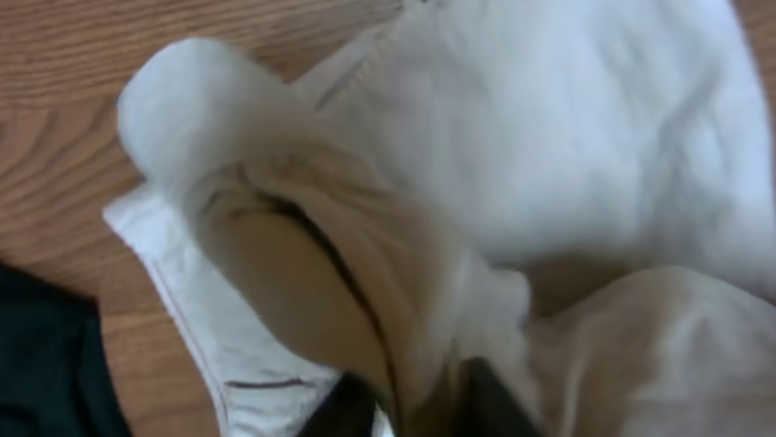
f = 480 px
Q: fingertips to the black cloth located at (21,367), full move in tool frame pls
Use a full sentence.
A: The gripper should go 24.1 cm to the left, 13.7 cm down and 13.9 cm forward.
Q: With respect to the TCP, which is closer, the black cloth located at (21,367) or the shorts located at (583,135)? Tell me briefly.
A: The shorts are the closer one.
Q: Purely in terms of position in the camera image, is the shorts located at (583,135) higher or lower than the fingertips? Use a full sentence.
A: In the camera image, the shorts located at (583,135) appears higher than the fingertips.
